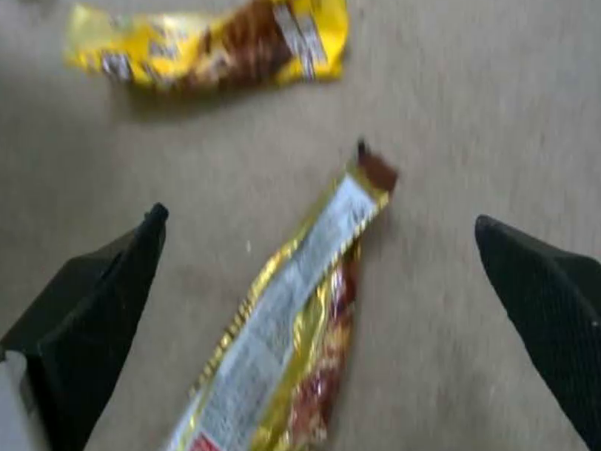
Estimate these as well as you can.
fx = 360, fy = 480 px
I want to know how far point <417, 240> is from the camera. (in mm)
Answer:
192 mm
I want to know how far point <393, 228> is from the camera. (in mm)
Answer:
194 mm
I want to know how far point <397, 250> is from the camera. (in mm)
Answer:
190 mm
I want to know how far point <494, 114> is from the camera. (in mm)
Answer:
221 mm
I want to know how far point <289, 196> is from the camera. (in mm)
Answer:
198 mm
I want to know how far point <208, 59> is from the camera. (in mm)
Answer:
227 mm
